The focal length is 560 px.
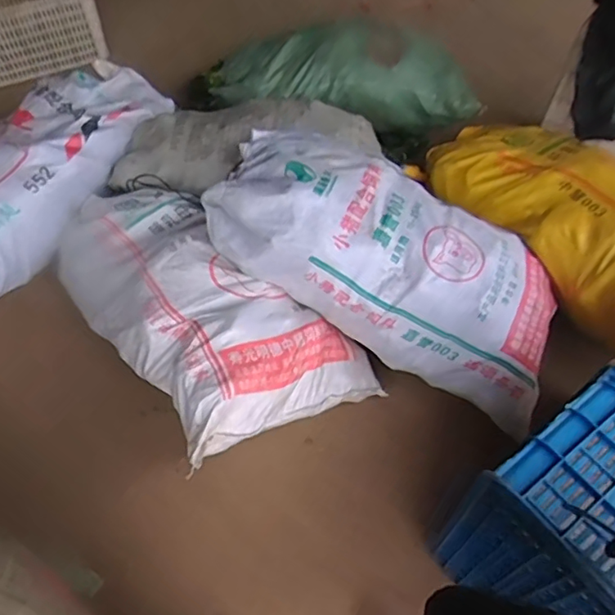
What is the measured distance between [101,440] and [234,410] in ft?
1.47

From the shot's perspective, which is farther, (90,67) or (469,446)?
(90,67)

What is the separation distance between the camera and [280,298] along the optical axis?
1.31 m

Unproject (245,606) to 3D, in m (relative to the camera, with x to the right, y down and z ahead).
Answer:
(-0.125, 0.606, 1.131)

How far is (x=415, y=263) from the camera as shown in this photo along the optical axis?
1.26 meters

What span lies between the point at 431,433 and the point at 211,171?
943mm

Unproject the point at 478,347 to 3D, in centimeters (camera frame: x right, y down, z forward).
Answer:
(38.3, 8.9, 125.2)

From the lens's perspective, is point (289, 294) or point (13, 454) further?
point (13, 454)

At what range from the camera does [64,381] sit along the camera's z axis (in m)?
1.96

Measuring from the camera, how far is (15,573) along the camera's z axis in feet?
2.67

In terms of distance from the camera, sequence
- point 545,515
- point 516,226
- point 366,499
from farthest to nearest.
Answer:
point 516,226, point 366,499, point 545,515

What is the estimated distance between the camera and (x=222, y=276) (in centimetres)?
133.8

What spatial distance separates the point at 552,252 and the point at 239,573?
104.2 cm

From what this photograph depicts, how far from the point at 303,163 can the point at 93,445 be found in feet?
2.84

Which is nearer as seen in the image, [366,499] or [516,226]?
[366,499]

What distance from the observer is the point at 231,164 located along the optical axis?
1.61 m

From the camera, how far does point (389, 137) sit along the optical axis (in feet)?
7.11

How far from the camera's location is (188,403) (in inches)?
46.87

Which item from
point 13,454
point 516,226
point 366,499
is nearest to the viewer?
point 366,499

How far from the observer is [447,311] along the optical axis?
1243 millimetres

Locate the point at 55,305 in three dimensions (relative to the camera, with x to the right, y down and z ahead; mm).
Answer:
(-886, -7, 1958)

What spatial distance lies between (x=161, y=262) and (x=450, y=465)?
84.4cm

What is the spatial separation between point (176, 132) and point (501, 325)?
3.704 ft
